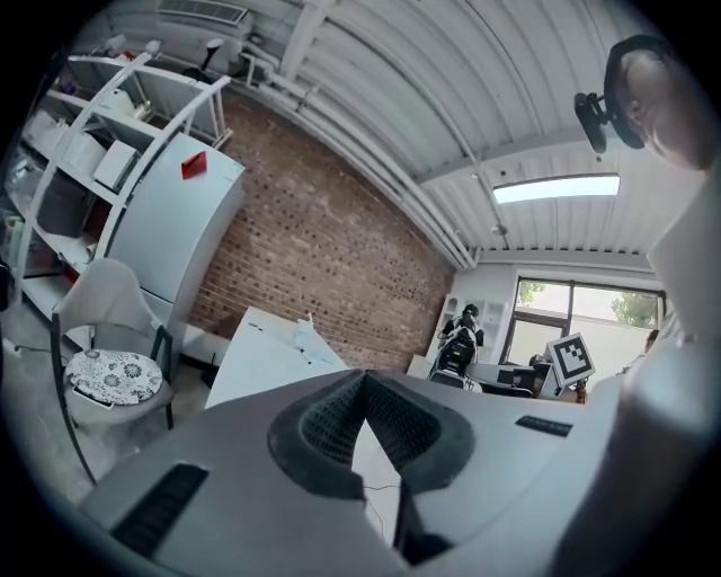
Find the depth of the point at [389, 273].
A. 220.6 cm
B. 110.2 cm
A. 220.6 cm
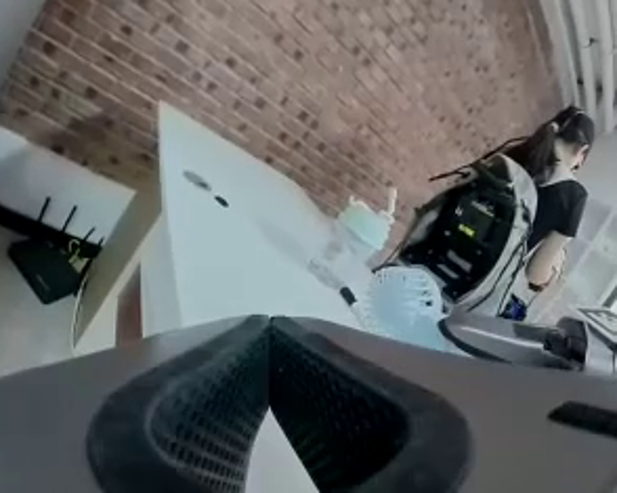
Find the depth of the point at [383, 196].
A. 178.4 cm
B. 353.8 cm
A. 178.4 cm
